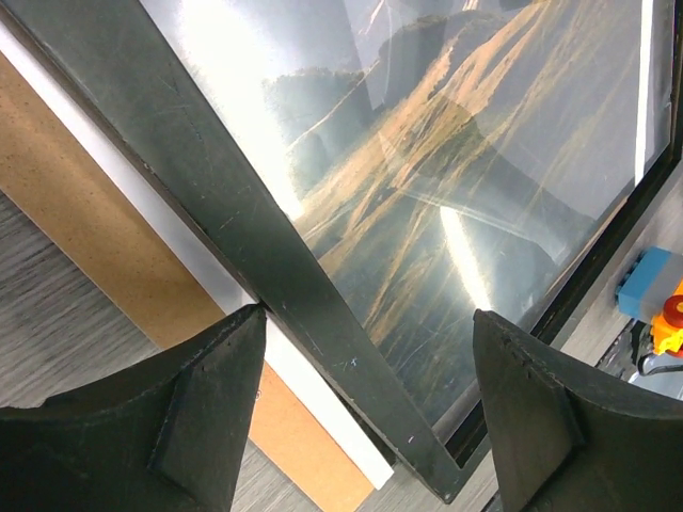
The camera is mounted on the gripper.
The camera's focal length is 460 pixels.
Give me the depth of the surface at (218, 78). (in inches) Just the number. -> 5
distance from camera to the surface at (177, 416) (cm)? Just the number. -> 8
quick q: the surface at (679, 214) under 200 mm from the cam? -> no
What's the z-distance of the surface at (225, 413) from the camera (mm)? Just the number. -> 111
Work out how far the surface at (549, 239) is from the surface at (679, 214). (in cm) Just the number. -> 28
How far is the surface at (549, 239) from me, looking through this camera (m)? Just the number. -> 0.29
